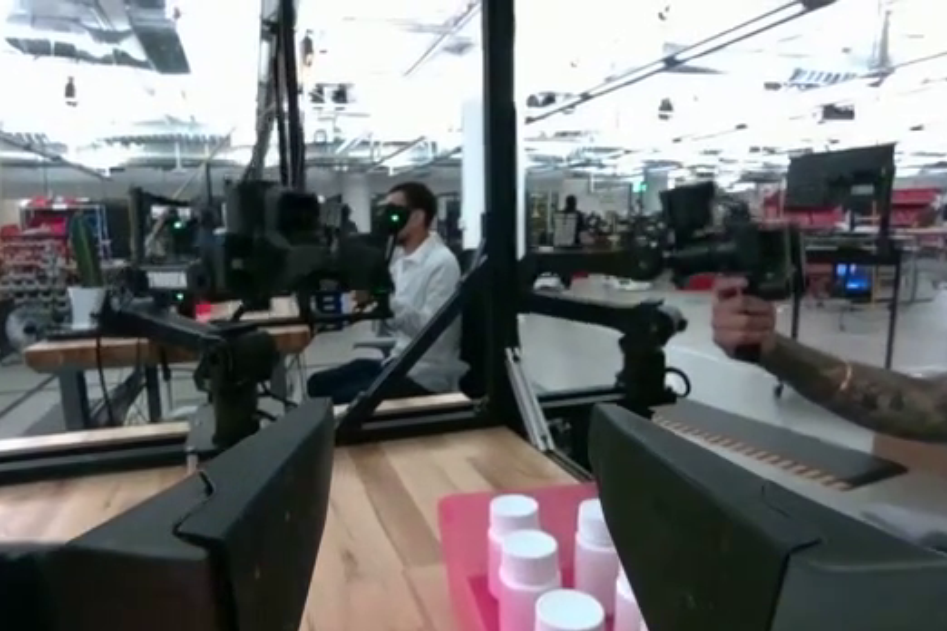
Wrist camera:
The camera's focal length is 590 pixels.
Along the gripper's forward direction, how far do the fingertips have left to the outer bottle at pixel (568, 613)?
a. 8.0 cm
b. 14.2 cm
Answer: b
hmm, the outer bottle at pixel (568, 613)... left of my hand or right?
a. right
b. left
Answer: a
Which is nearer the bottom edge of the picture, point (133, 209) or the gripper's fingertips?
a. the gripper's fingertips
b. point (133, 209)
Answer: a
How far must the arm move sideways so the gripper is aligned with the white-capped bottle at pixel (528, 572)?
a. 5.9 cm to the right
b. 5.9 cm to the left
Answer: a
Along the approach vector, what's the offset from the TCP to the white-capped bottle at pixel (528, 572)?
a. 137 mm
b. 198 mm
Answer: b
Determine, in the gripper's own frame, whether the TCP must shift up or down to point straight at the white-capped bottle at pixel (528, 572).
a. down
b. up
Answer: a
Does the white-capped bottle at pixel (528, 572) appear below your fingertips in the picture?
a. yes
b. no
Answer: a
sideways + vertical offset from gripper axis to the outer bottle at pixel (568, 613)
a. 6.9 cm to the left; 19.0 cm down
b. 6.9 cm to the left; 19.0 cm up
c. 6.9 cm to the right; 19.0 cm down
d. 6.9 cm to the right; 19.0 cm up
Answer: c
